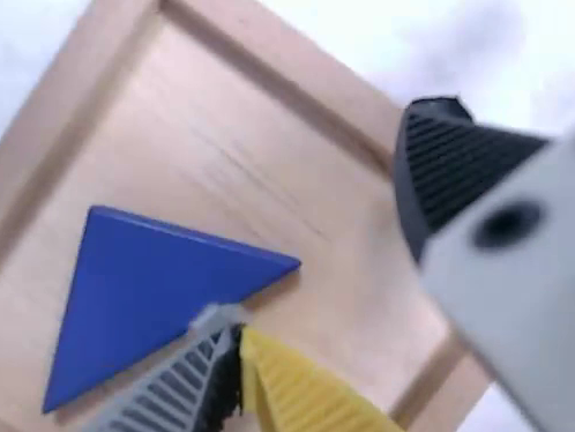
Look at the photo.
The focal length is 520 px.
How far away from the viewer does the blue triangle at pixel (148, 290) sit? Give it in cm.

~11.6 centimetres

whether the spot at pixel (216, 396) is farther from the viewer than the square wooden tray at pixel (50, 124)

no

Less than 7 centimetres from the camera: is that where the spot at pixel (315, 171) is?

no

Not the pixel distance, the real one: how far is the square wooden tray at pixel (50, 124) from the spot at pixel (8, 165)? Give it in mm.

~13 millimetres

